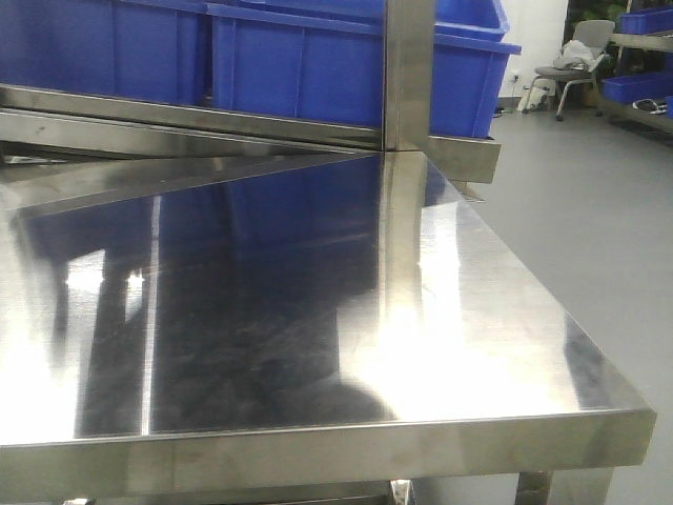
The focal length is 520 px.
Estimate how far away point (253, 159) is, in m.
0.768
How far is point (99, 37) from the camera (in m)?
0.841
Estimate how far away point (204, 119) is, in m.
0.781
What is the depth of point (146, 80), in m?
0.877
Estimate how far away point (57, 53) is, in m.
0.843
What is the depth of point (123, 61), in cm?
85.7
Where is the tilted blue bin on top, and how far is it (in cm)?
(492, 24), 83.2 cm
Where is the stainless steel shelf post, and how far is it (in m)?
(410, 25), 0.707 m
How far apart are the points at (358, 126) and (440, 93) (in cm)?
14.4
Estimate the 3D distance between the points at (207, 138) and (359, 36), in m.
0.275
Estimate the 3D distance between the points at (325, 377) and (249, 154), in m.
0.531
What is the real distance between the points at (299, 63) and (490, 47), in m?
0.295
